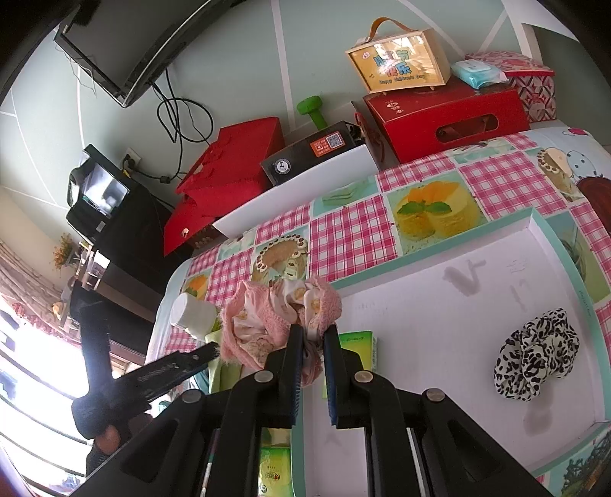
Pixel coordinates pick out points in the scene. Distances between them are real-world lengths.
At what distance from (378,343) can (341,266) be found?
0.373ft

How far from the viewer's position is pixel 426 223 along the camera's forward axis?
0.830ft

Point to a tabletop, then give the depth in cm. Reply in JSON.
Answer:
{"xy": [351, 233], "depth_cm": 31.2}

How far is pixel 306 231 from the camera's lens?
1.192ft

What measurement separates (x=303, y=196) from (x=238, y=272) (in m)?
0.192

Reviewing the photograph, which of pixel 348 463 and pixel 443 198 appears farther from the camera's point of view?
pixel 443 198

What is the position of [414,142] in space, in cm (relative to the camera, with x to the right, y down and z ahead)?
(19.3, -23.4, 35.4)

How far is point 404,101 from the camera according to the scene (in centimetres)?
36.7

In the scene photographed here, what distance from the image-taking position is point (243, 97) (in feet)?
1.726

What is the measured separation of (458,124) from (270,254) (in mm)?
427

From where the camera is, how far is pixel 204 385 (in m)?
0.252

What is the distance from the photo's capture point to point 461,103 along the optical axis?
0.922 ft

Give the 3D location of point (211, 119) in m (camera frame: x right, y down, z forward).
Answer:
(-0.308, -0.468, 0.577)

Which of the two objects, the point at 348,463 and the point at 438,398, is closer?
the point at 438,398

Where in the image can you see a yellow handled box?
(399,63)

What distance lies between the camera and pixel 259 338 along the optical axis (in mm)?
123

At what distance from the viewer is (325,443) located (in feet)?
0.596

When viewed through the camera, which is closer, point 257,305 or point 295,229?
point 257,305

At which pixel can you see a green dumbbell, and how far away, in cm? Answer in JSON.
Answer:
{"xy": [313, 111], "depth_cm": 52.0}

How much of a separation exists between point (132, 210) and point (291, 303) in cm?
83.3
